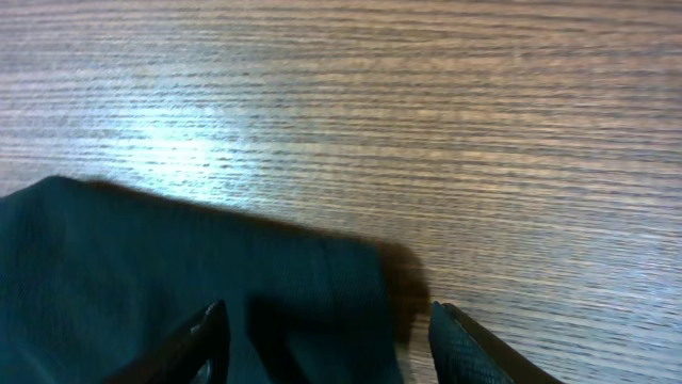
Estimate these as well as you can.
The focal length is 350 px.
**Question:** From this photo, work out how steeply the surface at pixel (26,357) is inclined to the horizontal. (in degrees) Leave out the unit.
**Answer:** 19

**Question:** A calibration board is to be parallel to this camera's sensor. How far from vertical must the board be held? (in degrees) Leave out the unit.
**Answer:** 77

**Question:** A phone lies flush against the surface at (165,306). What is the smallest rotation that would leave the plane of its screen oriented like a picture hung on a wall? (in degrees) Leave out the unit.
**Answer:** 81

